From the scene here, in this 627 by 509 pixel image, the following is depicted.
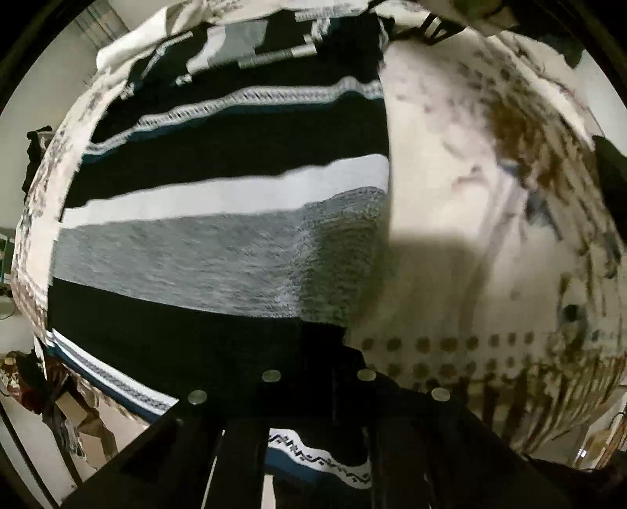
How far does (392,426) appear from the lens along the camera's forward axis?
0.183ft

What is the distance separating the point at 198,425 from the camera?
56 millimetres

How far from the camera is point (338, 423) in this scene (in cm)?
6.4

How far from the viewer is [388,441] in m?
0.05

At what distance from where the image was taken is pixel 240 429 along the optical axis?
0.06 meters

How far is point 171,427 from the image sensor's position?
5.4 centimetres

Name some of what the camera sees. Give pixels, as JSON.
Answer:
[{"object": "striped knit sweater", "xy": [220, 255]}, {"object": "floral bedspread", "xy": [451, 196]}]

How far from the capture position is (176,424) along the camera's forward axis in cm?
5.5

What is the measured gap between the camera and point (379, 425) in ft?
0.19
